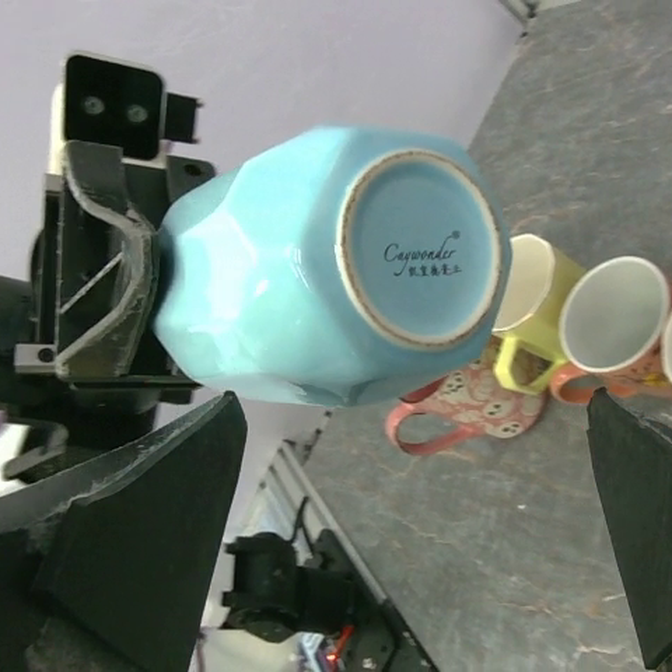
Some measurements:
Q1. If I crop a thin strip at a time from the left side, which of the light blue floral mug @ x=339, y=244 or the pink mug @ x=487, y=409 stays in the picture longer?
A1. The pink mug.

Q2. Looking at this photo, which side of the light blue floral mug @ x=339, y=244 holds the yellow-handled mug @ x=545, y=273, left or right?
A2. Right.

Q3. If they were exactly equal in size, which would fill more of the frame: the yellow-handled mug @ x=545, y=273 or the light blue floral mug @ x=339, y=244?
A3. The light blue floral mug.

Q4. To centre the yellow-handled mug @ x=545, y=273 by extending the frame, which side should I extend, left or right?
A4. Right.

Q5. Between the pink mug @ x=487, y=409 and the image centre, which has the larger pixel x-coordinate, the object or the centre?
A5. The object.

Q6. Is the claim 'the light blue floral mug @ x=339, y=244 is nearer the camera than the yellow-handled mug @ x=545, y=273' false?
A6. No.

